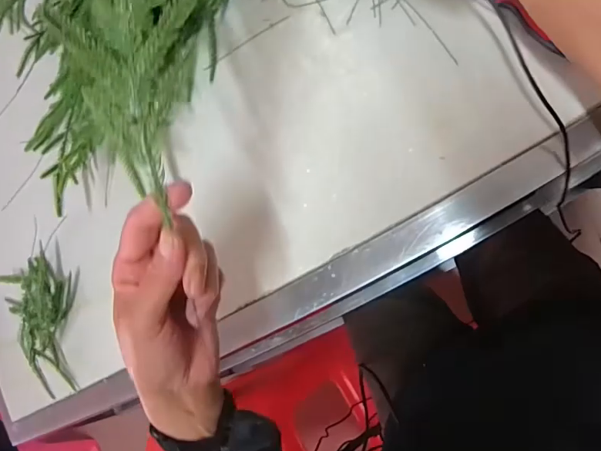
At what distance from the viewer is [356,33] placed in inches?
14.85

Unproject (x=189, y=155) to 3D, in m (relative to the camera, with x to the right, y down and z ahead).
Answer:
(-0.105, -0.063, 0.432)

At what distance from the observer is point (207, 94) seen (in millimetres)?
432

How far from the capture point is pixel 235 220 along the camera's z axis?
406 millimetres

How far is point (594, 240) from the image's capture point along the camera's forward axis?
0.905m

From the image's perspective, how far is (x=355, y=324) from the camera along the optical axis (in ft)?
2.018

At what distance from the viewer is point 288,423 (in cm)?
75.5

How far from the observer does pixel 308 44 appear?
15.48 inches

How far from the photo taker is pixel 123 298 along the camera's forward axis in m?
0.252

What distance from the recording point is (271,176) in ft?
1.304
